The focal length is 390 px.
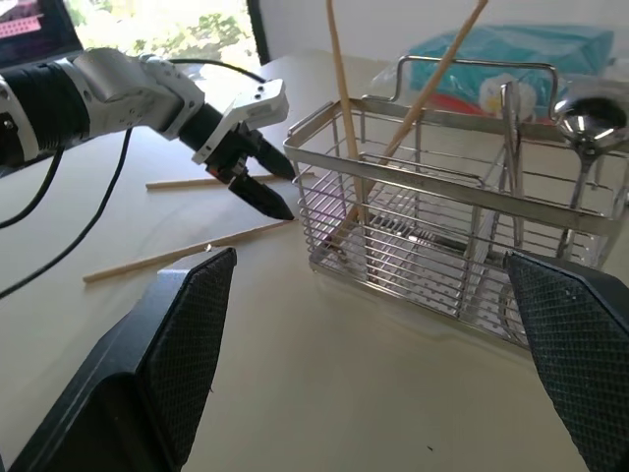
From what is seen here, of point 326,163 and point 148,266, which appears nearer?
point 326,163

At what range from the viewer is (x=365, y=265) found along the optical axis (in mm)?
344

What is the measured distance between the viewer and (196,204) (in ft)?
1.591

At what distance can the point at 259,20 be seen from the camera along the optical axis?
1147 millimetres

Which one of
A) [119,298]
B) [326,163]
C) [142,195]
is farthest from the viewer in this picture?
[142,195]

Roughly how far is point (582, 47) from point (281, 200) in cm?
46.9

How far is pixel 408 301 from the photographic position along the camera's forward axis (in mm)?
321

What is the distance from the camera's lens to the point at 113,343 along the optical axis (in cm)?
6.2

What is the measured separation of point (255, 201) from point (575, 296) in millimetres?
362

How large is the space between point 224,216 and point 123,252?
0.119 m

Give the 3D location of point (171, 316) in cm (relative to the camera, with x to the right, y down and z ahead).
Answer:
(-2.4, 1.4, 6.6)

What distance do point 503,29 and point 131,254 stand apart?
0.586 meters

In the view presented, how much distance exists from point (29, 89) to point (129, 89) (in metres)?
0.066

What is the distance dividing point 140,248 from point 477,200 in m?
0.364

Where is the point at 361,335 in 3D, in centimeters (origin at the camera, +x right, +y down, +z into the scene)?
(4.1, 7.9, 30.6)

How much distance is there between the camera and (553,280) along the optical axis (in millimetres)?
80

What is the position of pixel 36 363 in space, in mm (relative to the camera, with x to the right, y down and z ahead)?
(-239, 112, 336)

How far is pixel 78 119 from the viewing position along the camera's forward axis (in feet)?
0.958

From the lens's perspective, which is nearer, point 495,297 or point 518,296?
point 518,296

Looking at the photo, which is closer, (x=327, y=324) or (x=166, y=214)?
(x=327, y=324)

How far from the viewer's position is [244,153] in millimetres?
393

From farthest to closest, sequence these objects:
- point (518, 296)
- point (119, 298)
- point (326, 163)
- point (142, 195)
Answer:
point (142, 195) → point (119, 298) → point (326, 163) → point (518, 296)

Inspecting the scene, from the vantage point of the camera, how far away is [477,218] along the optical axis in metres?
0.239
